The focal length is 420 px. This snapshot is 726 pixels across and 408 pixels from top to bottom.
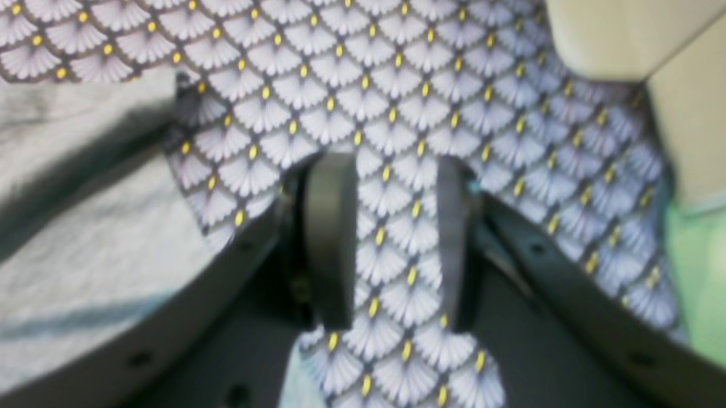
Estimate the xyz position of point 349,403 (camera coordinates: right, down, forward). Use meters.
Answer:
(-0.006, 0.100, 0.210)

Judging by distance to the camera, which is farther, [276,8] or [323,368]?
[276,8]

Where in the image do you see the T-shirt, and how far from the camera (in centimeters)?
(38, 189), 22.4 centimeters

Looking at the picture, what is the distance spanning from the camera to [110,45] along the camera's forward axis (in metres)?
0.256

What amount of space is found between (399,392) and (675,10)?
0.944 ft

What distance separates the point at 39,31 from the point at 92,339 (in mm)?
177

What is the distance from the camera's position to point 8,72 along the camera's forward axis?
24.7 centimetres

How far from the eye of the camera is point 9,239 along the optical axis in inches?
8.83

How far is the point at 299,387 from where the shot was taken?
21.1 centimetres

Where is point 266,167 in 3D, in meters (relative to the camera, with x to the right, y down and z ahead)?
(-0.054, -0.021, 0.245)

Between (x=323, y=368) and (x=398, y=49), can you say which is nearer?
(x=323, y=368)

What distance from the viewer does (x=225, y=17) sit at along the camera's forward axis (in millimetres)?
273

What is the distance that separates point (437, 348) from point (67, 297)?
187mm

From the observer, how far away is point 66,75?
24.9 cm

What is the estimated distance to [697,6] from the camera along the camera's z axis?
0.791 ft

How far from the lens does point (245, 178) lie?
0.242 meters

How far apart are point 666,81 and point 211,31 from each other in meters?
0.291
